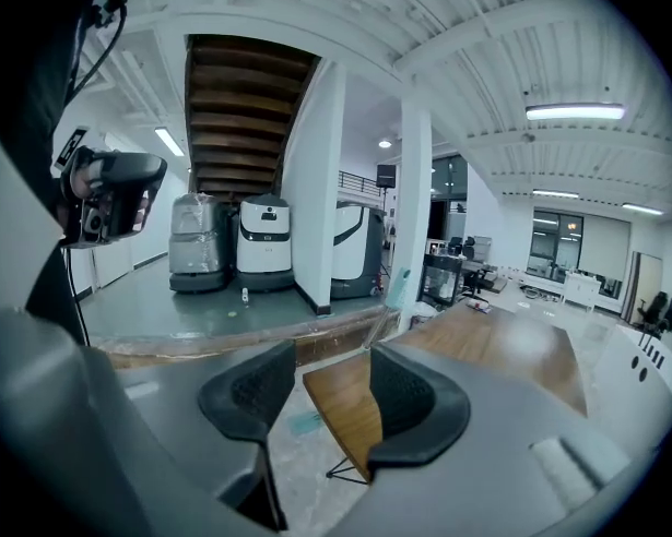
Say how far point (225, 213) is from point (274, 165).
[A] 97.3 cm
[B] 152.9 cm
A
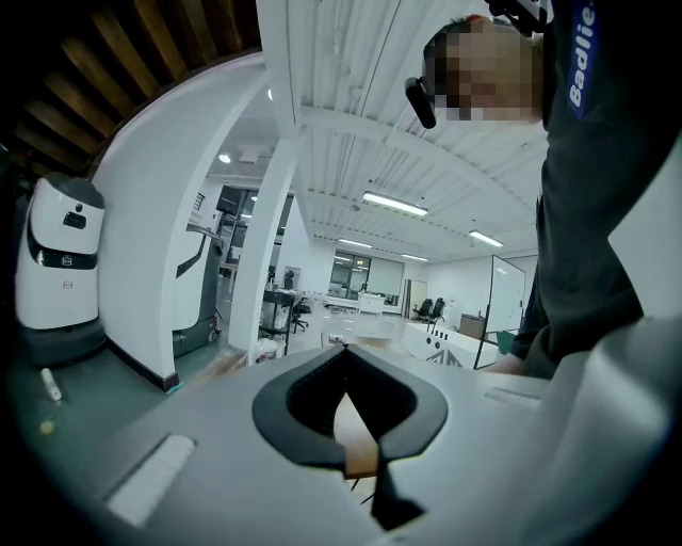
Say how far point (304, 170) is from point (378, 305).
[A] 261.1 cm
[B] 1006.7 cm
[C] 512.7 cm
C
